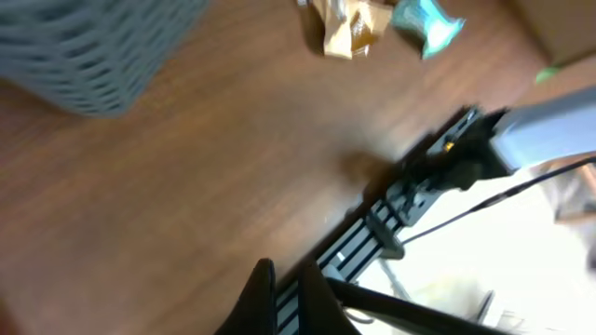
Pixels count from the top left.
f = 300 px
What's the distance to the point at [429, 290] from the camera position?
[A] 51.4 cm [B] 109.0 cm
A
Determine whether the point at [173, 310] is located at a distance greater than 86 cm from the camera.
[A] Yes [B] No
B
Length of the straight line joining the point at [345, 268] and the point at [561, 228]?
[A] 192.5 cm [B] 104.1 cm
A
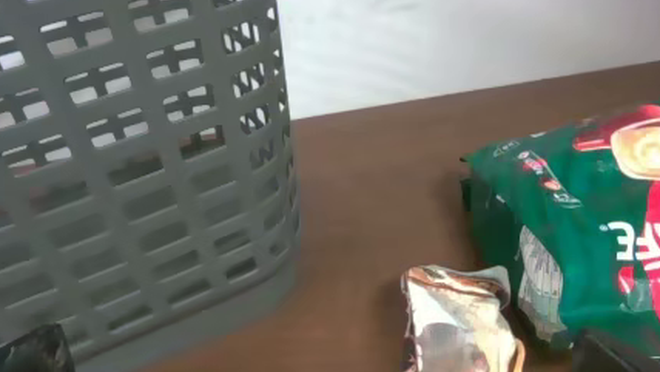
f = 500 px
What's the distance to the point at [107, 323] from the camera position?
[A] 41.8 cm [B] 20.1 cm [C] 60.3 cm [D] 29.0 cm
D
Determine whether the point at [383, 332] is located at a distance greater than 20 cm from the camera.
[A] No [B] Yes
B
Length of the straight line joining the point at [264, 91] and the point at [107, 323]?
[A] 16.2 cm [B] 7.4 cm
A
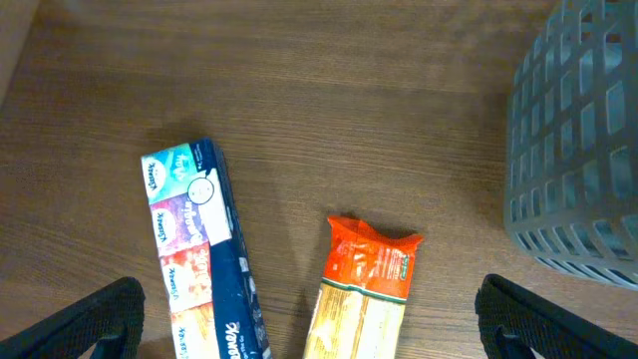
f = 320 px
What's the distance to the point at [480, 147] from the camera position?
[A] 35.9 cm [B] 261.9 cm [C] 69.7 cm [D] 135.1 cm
A
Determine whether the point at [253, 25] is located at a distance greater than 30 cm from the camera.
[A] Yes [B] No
A
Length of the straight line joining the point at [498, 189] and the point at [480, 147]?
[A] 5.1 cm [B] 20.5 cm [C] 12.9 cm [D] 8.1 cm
A
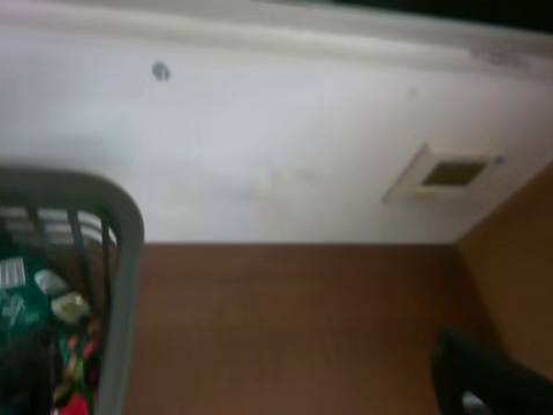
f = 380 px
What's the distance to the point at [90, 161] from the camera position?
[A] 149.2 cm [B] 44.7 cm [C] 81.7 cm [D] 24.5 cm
B
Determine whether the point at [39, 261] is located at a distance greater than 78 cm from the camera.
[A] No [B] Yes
A
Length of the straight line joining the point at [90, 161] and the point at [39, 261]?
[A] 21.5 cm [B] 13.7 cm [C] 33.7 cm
B
